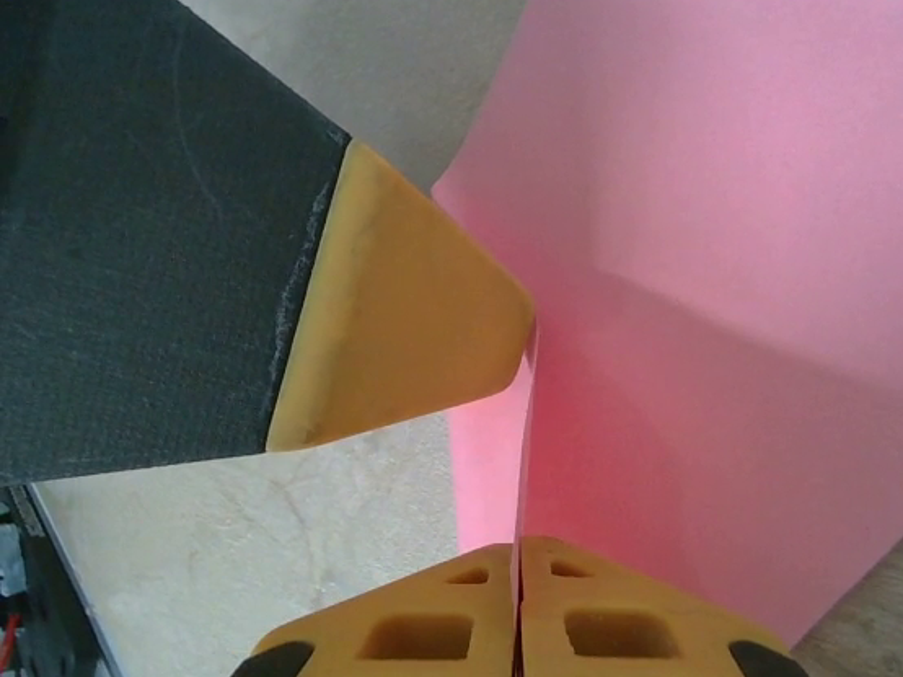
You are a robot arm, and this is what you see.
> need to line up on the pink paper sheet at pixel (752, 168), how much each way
About 3.3 centimetres to the right and 5.3 centimetres up.
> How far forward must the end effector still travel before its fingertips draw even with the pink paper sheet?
That'd be 2.5 centimetres.
